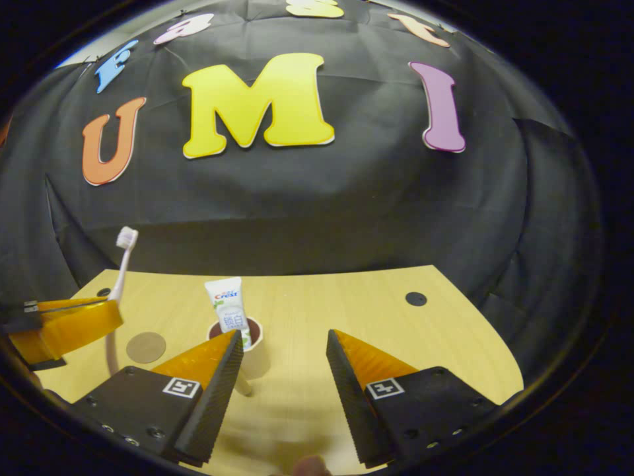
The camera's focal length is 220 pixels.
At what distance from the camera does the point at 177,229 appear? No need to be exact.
About 0.47 m.
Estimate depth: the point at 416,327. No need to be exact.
About 0.36 m.
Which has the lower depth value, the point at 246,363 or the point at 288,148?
The point at 246,363.
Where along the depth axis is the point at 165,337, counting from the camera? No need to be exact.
About 0.30 m.
